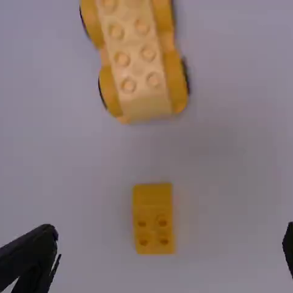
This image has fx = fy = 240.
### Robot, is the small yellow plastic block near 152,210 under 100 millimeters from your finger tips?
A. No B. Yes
B.

